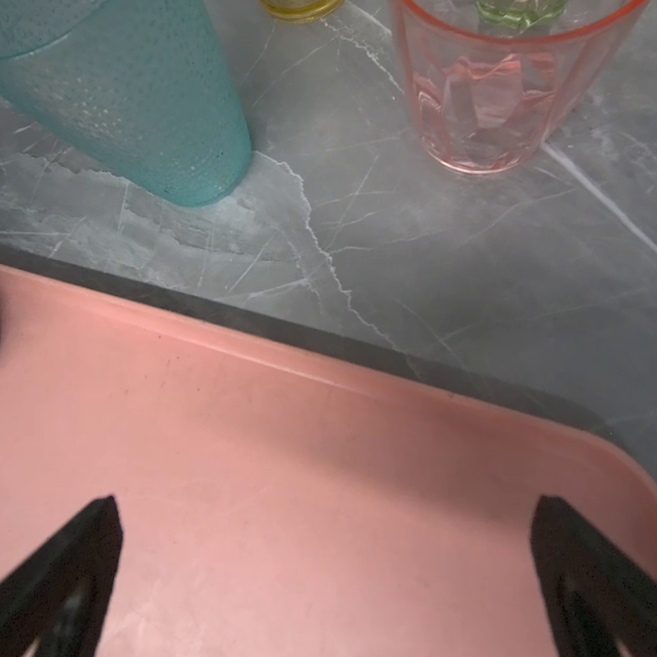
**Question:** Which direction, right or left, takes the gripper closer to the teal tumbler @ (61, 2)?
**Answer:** left

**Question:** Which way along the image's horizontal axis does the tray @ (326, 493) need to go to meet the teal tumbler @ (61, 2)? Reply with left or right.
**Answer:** left

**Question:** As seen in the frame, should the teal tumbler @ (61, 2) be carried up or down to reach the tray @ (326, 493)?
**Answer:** down

